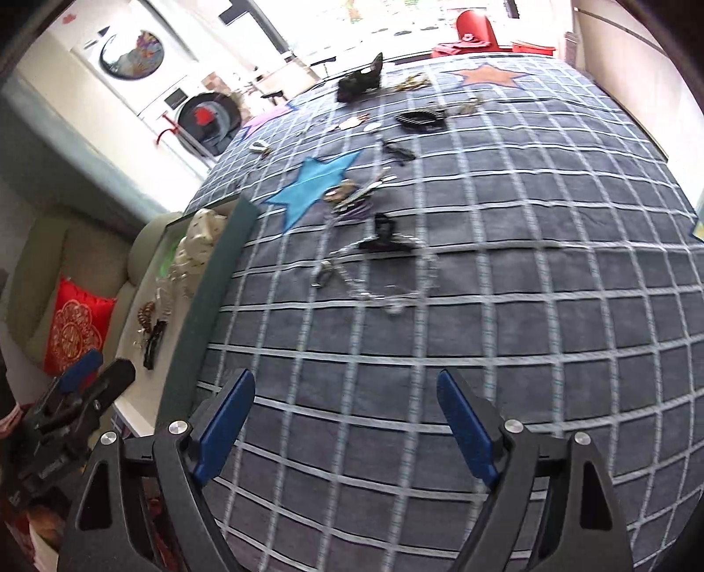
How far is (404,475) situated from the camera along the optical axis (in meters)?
0.127

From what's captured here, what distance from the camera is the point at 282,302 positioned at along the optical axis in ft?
0.723

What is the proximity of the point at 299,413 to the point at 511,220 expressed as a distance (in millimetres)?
202

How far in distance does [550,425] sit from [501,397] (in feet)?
0.117

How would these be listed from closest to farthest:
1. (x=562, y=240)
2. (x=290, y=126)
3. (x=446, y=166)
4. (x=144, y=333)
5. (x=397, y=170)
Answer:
1. (x=562, y=240)
2. (x=446, y=166)
3. (x=397, y=170)
4. (x=144, y=333)
5. (x=290, y=126)

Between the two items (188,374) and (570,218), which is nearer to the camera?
(570,218)

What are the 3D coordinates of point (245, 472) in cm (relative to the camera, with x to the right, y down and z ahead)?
(-7.5, 13.0, 16.6)

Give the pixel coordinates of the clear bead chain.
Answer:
(396, 282)

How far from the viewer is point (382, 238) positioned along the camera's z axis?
0.191m

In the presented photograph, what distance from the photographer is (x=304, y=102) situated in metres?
0.457

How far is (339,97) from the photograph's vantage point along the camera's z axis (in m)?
0.348

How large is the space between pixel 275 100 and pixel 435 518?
1.747 meters

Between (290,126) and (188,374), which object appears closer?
(188,374)

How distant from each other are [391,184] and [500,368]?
178 mm

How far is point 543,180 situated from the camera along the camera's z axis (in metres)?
0.162

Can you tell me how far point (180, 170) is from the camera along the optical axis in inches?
40.55

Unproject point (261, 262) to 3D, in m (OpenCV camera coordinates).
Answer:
(-0.081, -0.038, 0.254)

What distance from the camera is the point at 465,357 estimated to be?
14.3 centimetres
